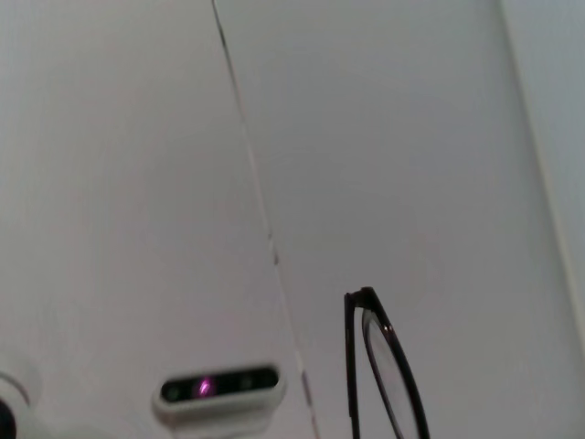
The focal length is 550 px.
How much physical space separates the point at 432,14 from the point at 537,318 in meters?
0.43

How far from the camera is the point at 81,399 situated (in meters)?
0.63

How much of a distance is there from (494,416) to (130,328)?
478 millimetres

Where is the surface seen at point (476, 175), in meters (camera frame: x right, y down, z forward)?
(0.237, -0.061, 0.742)

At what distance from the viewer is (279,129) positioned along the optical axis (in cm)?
70.0

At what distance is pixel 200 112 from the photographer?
68.2 cm

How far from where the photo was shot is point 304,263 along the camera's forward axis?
27.44 inches

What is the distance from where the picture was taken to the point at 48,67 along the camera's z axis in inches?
25.66

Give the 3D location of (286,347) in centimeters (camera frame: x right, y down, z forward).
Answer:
(-1.5, 15.7, 68.6)

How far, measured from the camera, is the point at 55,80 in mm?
652

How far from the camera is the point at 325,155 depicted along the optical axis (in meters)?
0.71

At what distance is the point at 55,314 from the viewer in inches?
24.98

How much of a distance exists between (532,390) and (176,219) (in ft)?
1.69

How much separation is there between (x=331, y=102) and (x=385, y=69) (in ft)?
0.28

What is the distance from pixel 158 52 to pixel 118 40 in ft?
0.16

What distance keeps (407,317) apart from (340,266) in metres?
0.11

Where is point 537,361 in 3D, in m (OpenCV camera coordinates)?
(0.317, 0.187, 0.742)

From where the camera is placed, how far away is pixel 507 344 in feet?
2.42
